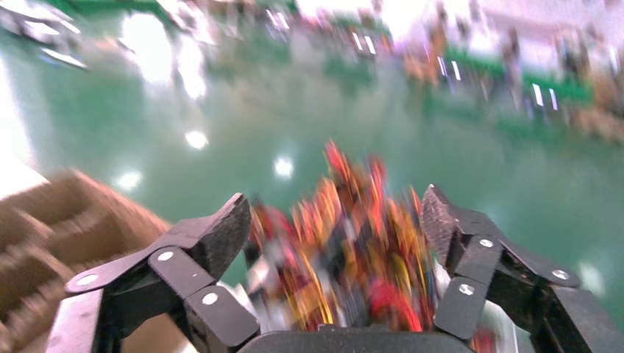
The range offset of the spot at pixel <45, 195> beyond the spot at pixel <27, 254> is 8.4 cm.
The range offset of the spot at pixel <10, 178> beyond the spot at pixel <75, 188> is 33.4 cm.
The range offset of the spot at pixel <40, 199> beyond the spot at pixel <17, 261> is 8.5 cm.
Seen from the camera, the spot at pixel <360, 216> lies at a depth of 42.5 cm.
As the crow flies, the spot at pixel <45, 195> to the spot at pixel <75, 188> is 4.2 cm.
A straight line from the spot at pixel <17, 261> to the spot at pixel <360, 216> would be 45.3 cm long.
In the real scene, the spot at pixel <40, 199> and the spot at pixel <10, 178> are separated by 55.3 cm, point to point.
